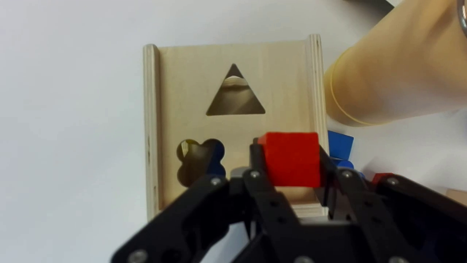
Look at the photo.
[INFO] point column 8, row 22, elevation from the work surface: 0.0 cm
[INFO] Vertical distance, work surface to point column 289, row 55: 13.1 cm
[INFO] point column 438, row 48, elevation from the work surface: 19.9 cm
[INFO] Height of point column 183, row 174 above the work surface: 12.9 cm
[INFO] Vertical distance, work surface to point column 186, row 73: 12.9 cm
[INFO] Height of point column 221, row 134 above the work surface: 13.0 cm
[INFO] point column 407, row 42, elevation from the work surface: 18.2 cm
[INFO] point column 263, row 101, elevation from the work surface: 12.9 cm
